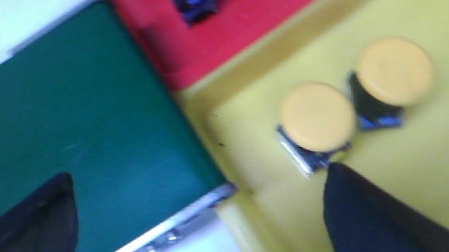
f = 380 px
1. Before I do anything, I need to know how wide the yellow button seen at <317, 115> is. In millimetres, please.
Around 41 millimetres, I'd say.
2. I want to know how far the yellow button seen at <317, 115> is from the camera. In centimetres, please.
Roughly 21.2 centimetres.
